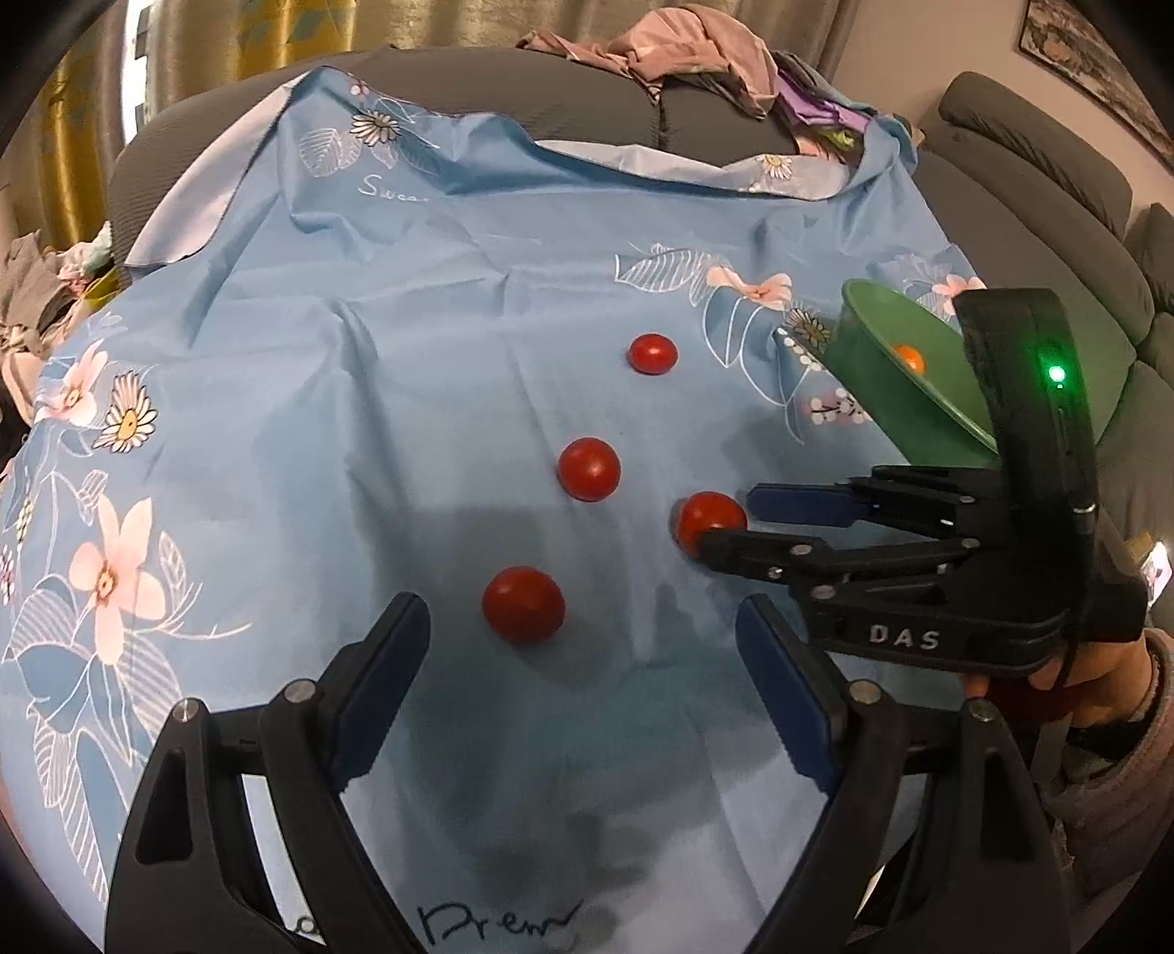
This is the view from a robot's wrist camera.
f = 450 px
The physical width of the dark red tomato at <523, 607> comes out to three centimetres.
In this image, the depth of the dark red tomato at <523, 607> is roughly fifteen centimetres.
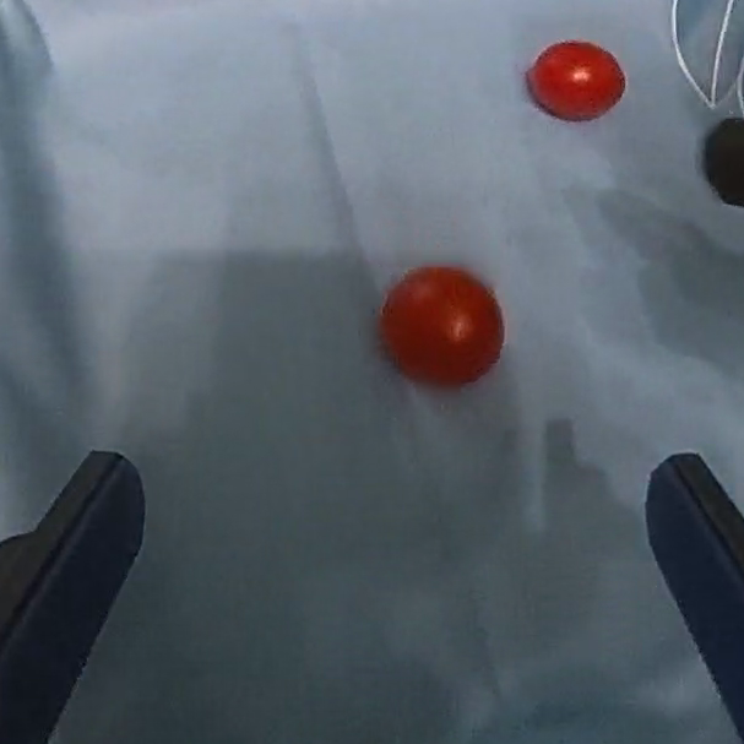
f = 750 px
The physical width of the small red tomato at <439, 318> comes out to three centimetres.
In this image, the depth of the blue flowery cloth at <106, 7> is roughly twenty-two centimetres.
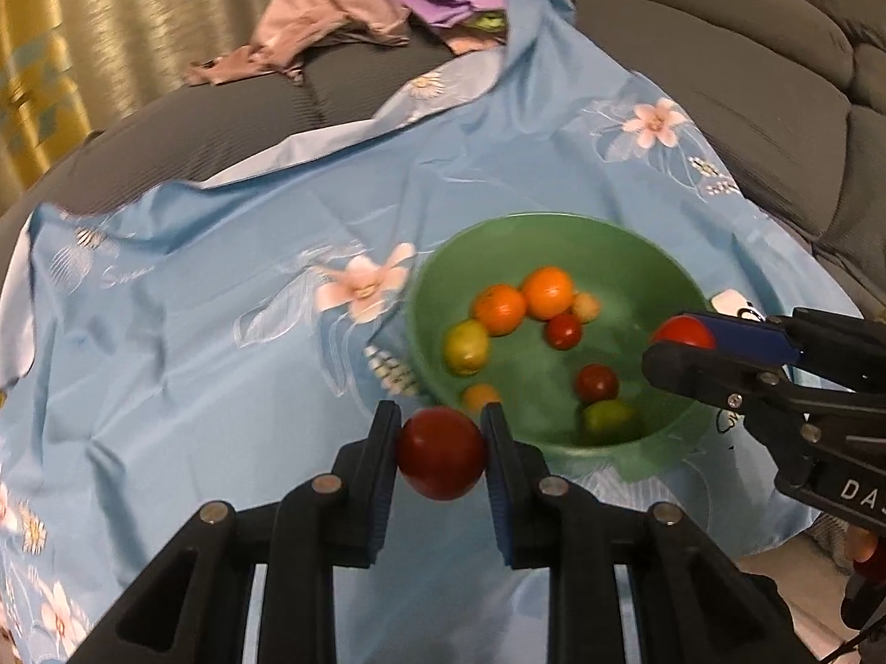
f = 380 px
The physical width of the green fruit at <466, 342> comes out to three centimetres.
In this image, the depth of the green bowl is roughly twenty-eight centimetres.
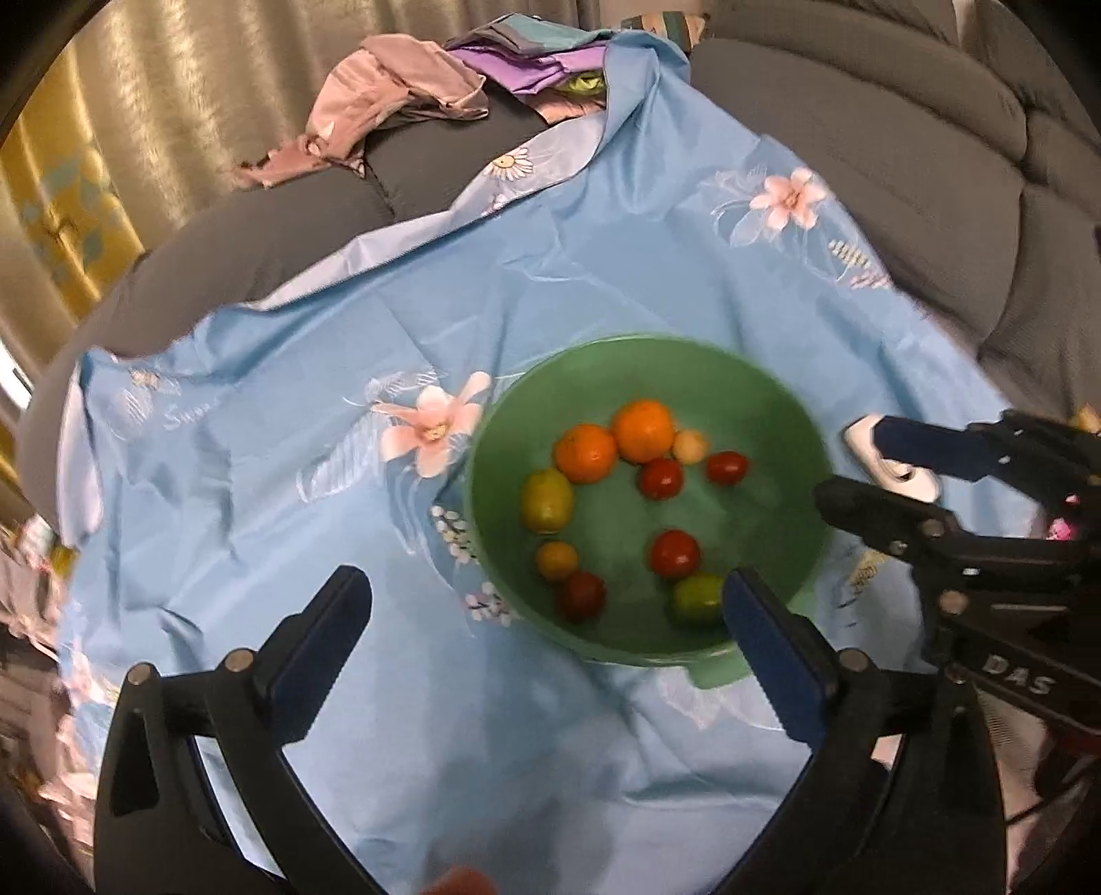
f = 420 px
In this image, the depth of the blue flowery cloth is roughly thirty-five centimetres.
